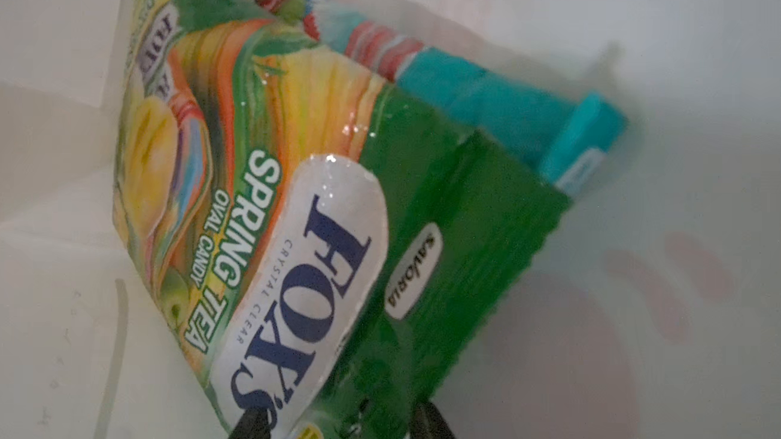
What movement along the gripper's own three axes takes its tips to the green packet near (332, 226)? No need to be exact. Answer in a sentence.
Go 0 cm to the left, 4 cm up and 2 cm forward.
